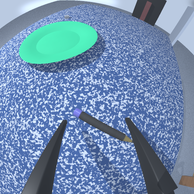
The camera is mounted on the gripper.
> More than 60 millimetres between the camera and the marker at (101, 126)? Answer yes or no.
yes
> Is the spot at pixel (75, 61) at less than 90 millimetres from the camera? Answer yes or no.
no
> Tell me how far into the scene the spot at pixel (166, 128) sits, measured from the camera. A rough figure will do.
171 millimetres
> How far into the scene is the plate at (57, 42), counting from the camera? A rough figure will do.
230 millimetres
